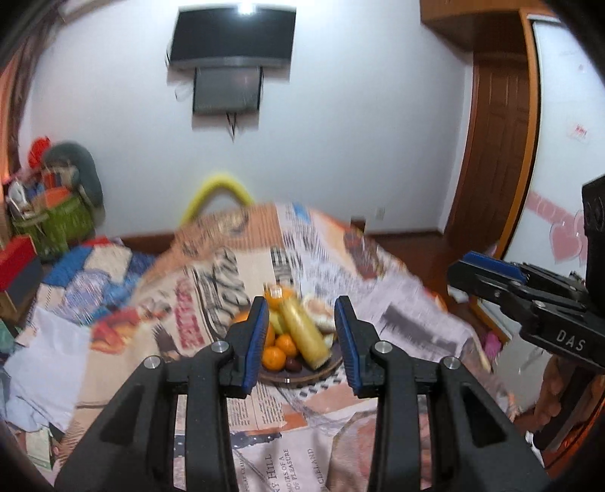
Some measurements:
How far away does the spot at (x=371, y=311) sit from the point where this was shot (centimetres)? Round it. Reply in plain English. The camera sees the spot at (x=371, y=311) at a depth of 42 centimetres.
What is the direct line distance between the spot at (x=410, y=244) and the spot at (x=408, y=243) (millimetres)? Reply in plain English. The direct distance between the spot at (x=410, y=244) and the spot at (x=408, y=243) works out to 23 millimetres.
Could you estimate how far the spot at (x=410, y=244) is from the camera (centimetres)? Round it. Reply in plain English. The camera sees the spot at (x=410, y=244) at a depth of 198 centimetres.
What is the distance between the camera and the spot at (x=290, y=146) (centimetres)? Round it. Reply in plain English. The distance from the camera to the spot at (x=290, y=146) is 141 centimetres.
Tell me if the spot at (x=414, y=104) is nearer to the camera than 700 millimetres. no
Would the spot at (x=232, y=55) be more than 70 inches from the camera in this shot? no
